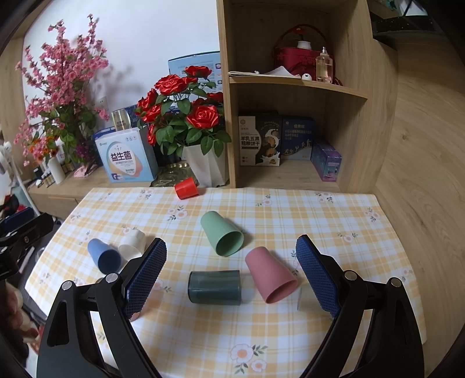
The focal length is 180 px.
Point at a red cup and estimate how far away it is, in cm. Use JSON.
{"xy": [186, 188], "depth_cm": 54.1}
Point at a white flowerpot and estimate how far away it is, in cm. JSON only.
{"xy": [207, 166], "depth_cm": 56.7}
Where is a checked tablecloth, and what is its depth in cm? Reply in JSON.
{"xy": [290, 209], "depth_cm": 49.8}
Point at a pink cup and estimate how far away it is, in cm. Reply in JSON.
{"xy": [271, 275], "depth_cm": 27.4}
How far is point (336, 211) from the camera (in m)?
0.47
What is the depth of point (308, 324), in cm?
24.0
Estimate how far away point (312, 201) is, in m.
0.52
